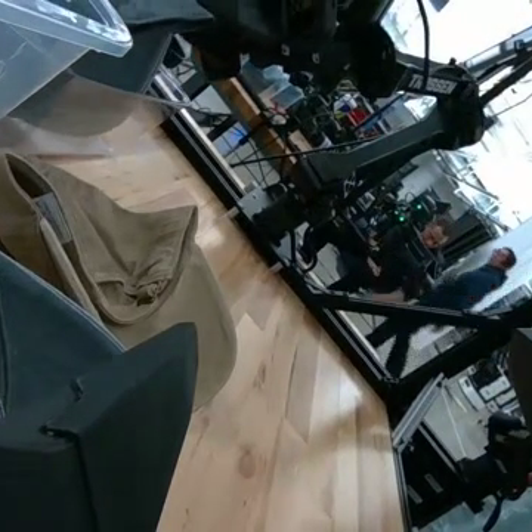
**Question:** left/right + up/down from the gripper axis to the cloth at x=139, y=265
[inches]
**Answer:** It's 6.6 inches to the left and 3.0 inches down in the gripper's frame.

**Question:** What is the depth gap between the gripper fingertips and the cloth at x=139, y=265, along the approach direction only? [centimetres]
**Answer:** 27.7 centimetres along the approach axis.

